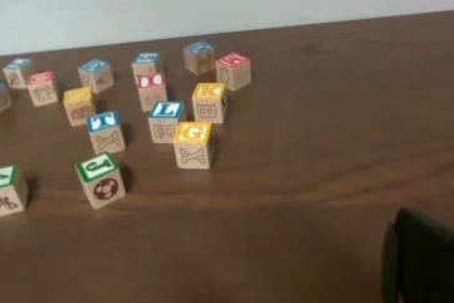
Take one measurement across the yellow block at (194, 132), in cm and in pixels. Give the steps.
Physical size ≈ 3.0 cm
Edges: (176, 132), (210, 132)
Size in the image = 210 - 176 = 34 px
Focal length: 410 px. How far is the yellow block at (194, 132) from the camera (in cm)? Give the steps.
Depth = focal length * physical size / size in the image = 410 * 3.0 / 34 = 36.2 cm
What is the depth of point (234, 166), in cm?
35.7
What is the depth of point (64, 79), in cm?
54.7
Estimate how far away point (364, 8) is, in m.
0.58
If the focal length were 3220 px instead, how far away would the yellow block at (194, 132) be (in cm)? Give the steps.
Depth = focal length * physical size / size in the image = 3220 * 3.0 / 34 = 284.1 cm
